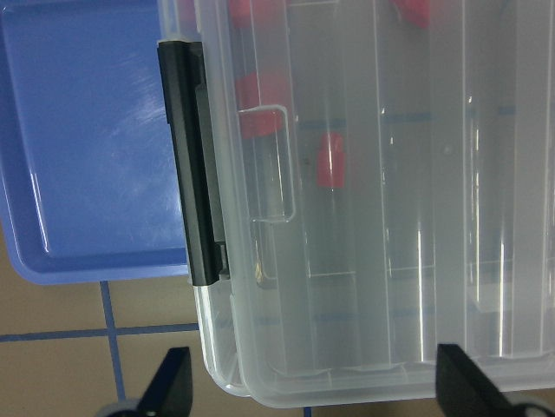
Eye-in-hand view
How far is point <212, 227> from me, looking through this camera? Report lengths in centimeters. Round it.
30
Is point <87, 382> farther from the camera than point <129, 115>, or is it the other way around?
point <87, 382>
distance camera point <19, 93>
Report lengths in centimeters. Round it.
44
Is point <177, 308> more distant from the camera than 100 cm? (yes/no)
no
